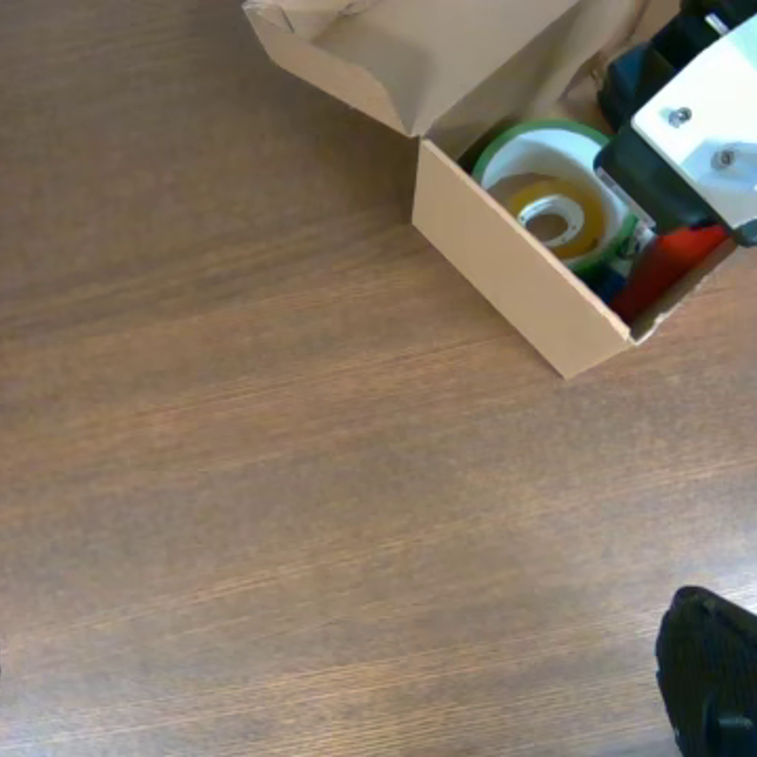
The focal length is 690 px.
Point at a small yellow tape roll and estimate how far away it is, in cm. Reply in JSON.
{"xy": [554, 198], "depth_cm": 40.3}
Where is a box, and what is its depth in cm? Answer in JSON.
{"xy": [451, 66], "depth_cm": 33.0}
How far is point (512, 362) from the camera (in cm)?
40.5
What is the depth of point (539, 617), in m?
0.378
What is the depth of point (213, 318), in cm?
42.2
